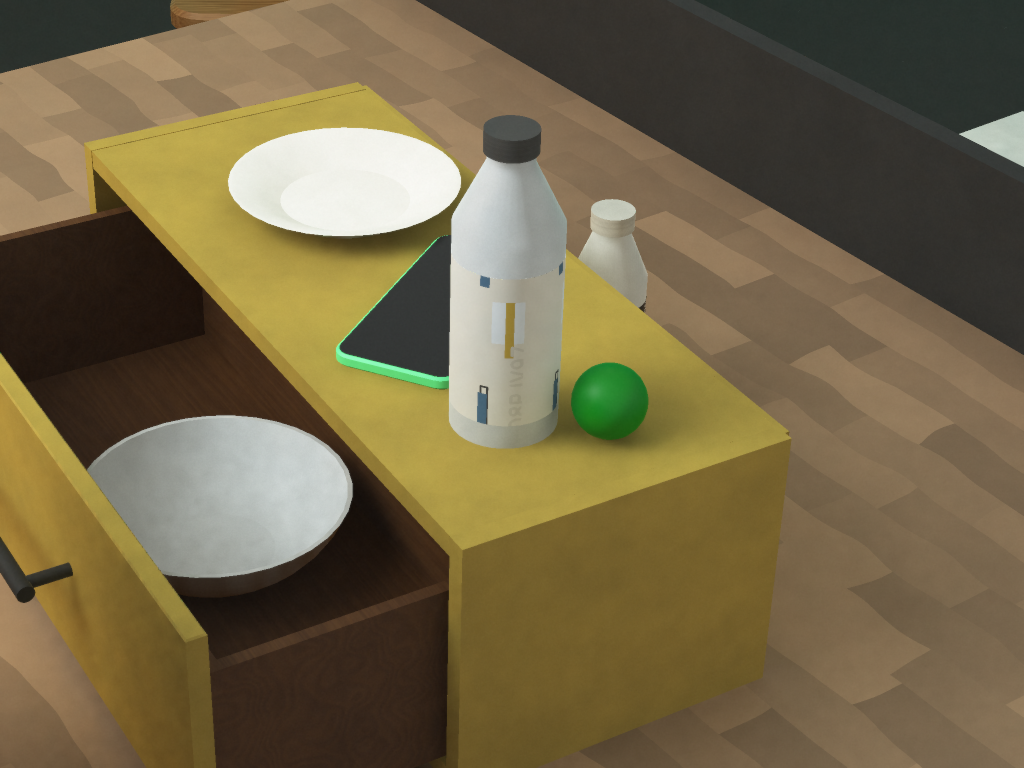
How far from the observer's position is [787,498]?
4.737 ft

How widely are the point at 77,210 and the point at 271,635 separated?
23.30 inches

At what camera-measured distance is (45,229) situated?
1.456 metres

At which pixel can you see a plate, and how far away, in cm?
(344, 182), 142.6 cm

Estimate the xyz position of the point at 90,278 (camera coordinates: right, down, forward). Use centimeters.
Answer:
(-29.4, -7.4, 149.2)

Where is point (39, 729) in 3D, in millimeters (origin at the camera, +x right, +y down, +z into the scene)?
(-272, 199, 1233)

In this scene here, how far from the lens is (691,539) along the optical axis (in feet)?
3.907

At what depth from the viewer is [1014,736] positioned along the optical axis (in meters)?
1.251

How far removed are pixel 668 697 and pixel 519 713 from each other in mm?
108

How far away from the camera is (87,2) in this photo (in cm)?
373.3

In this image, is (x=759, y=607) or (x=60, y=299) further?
(x=60, y=299)

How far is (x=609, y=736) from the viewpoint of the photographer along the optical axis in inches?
48.78

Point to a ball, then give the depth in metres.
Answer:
(609,401), 1.160 metres

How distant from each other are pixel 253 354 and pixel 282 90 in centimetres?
52.7

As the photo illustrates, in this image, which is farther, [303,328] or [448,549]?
[303,328]

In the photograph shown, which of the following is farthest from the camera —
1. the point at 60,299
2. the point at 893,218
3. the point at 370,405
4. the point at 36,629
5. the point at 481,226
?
the point at 893,218

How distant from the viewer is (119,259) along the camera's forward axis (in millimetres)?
1497

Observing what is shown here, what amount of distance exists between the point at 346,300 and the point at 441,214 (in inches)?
4.92

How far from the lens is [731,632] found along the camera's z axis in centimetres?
125.1
